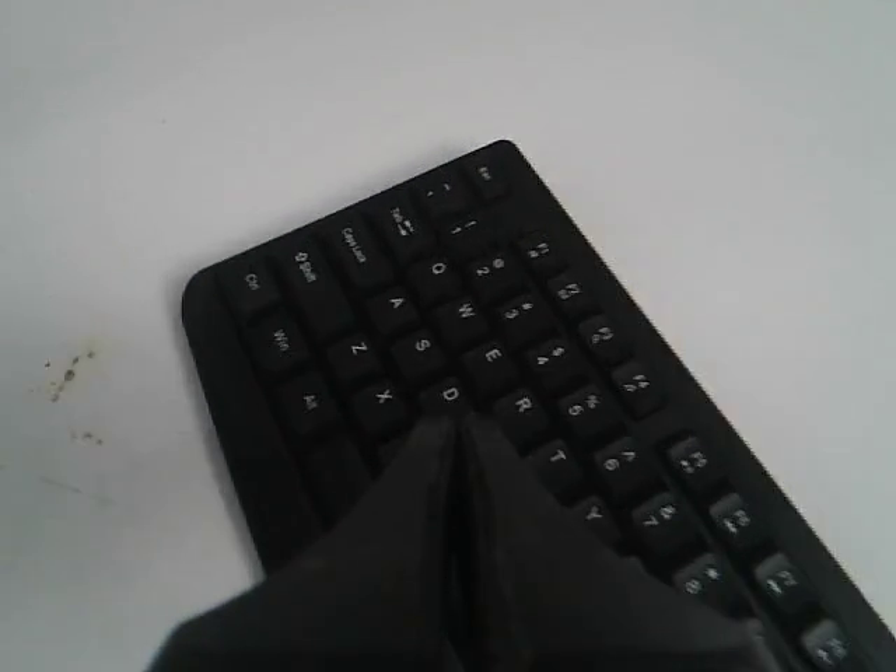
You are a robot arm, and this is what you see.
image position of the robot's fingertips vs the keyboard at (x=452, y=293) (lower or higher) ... lower
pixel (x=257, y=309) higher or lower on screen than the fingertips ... higher
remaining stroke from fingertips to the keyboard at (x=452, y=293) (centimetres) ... 12
